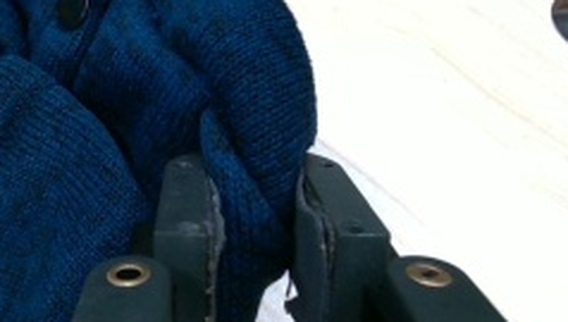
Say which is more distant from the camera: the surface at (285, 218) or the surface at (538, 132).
The farther one is the surface at (538, 132).
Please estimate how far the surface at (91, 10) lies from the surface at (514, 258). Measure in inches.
That's roughly 7.0 inches.
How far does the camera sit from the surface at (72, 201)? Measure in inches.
It's roughly 3.7 inches from the lens.
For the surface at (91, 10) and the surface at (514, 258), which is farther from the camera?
The surface at (514, 258) is deeper.
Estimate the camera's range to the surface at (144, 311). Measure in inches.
Looks like 2.5 inches.
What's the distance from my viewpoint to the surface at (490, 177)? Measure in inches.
8.9 inches from the camera.
